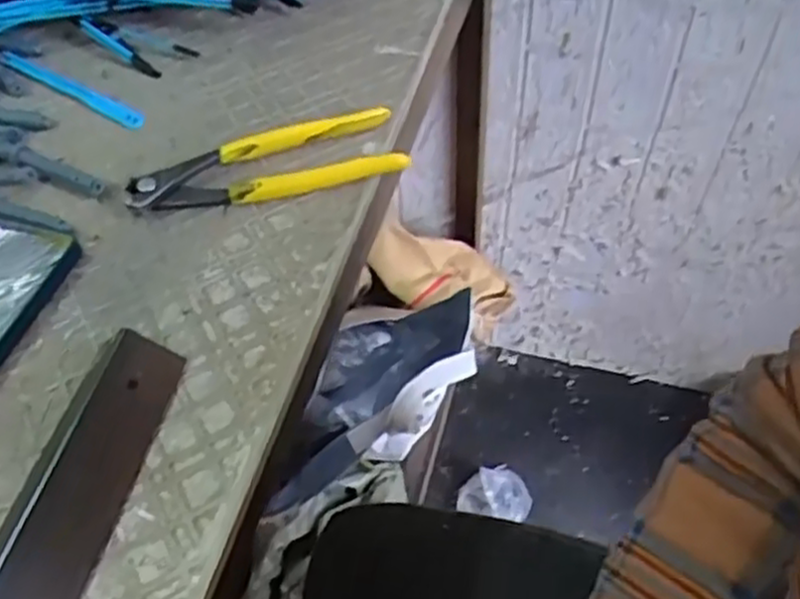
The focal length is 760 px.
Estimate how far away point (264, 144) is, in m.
0.444
